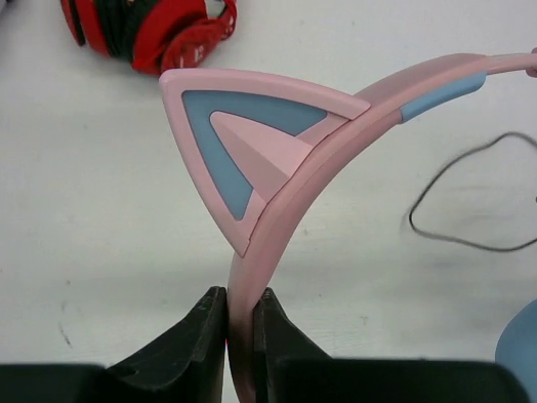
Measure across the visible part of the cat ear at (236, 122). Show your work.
Actual span ≈ 4.3 cm
Opposite edges: (176, 70), (294, 171)
Span in the image = sqrt((294 - 176)^2 + (171 - 70)^2) = 155 px
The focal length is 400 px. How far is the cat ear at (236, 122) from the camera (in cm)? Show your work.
Distance from the camera = focal length * actual span / span in the image = 400 * 4.3 / 155 = 11.1 cm
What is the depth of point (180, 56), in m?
0.350
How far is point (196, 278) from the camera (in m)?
0.396
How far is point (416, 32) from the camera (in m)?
0.448
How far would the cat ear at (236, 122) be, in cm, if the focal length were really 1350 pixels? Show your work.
Distance from the camera = focal length * actual span / span in the image = 1350 * 4.3 / 155 = 37.5 cm
